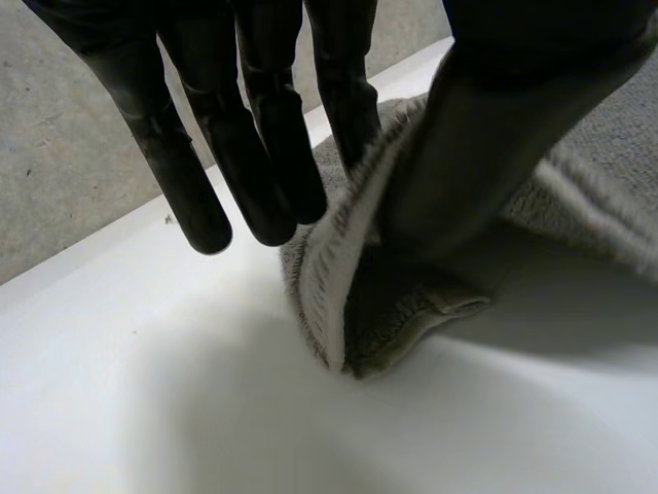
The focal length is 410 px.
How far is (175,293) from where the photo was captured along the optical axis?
35.7 centimetres

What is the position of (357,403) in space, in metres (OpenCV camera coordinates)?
(0.015, 0.084, 0.220)

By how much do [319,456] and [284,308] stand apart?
120 mm

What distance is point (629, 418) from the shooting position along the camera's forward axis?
18.0 centimetres

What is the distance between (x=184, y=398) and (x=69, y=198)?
38.9 centimetres

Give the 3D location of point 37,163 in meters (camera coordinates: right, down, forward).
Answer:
(-0.358, -0.107, 0.489)

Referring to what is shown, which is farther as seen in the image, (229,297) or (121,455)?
(229,297)

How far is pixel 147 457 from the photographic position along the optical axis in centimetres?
22.8

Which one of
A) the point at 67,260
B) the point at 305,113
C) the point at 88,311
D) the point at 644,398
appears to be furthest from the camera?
the point at 305,113

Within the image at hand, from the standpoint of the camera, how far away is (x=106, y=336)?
335 mm

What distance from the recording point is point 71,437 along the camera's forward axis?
25.5 centimetres

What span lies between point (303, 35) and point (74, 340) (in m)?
0.60

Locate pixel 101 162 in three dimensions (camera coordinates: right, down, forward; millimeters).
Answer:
(-304, -117, 532)

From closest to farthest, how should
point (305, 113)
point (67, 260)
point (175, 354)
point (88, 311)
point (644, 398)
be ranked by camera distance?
1. point (644, 398)
2. point (175, 354)
3. point (88, 311)
4. point (67, 260)
5. point (305, 113)

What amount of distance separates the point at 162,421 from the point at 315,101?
24.48 inches

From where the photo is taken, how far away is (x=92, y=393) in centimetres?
28.3

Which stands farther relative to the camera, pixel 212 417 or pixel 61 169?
pixel 61 169

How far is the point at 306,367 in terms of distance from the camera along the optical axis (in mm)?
250

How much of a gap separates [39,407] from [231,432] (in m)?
0.16

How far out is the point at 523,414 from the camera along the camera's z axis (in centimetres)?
19.3

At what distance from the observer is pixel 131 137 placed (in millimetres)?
551

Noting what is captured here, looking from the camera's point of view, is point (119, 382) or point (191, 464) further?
point (119, 382)

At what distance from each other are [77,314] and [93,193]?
220 mm
